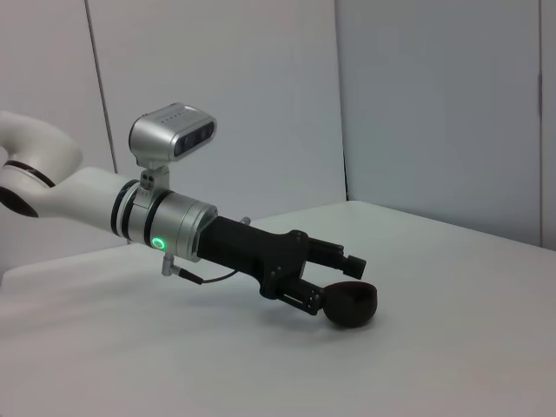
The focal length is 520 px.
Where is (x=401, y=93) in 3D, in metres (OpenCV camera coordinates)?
(0.178, -0.176, 0.797)

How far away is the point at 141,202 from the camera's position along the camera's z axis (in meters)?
0.465

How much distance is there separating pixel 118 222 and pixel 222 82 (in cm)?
41.0

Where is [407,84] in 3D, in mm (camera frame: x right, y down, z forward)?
(183, -185, 781)

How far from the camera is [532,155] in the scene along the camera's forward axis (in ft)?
2.072

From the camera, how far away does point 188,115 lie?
457mm

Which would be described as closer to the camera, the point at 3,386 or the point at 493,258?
the point at 3,386

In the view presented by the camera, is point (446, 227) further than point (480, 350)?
Yes

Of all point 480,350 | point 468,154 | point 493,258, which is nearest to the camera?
point 480,350

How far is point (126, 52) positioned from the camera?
0.743 metres

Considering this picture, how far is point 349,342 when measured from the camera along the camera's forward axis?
0.447m

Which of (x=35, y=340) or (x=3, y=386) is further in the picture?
(x=35, y=340)

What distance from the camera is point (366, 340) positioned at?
44.8cm

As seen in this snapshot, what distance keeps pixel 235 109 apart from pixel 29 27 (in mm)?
304

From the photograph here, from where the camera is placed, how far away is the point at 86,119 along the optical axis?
2.418 ft

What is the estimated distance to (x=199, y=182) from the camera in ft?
2.728

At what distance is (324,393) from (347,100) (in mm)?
633

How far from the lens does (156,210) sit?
1.524 feet

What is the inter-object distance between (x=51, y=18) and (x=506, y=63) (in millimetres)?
576

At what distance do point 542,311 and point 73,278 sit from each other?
0.543 metres

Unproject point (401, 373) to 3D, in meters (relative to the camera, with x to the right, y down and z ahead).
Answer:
(0.088, 0.122, 0.393)

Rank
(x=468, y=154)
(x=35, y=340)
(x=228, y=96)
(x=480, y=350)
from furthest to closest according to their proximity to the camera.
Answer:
(x=228, y=96)
(x=468, y=154)
(x=35, y=340)
(x=480, y=350)

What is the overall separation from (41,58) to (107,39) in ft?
0.293
